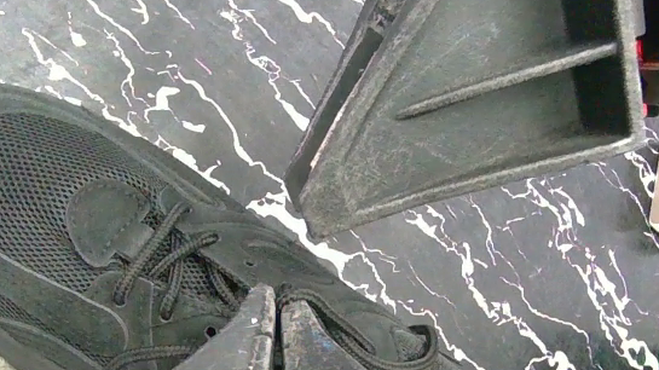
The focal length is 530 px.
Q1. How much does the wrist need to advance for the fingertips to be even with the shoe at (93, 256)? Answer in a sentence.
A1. Moving straight along its axis, the tool tip reaches the level of the shoe at (93, 256) after 0.017 m.

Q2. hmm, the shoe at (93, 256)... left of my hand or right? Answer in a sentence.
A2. From the hand's current position, the shoe at (93, 256) is to the left.

